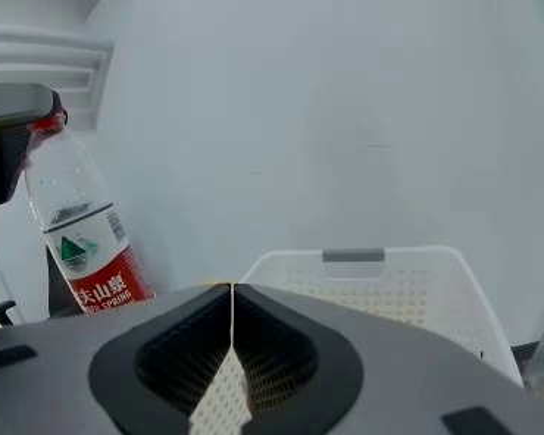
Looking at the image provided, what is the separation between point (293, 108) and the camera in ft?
2.34

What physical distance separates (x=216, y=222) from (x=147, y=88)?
79.8 centimetres

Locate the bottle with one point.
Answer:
[80,227]

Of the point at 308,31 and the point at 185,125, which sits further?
the point at 185,125

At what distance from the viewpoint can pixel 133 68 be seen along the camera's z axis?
35.62 inches

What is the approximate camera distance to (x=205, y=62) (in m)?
0.76

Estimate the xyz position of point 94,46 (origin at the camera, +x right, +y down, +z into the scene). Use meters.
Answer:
(-1.039, -0.985, 0.811)

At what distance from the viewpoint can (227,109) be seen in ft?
2.64

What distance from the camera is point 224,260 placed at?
112.3 centimetres

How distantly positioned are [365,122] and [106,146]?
157.6cm

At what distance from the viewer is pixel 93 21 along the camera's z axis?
2.892 ft

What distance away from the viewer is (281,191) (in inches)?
33.63

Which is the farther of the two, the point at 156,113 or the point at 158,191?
the point at 158,191

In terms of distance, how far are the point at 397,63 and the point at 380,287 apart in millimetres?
644

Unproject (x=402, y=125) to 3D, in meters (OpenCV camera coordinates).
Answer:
(0.410, -0.264, 0.612)

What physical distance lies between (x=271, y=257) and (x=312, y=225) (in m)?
0.54

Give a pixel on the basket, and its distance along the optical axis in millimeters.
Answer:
[372,284], 294 millimeters

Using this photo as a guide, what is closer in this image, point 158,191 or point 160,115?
point 160,115

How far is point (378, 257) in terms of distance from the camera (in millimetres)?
281
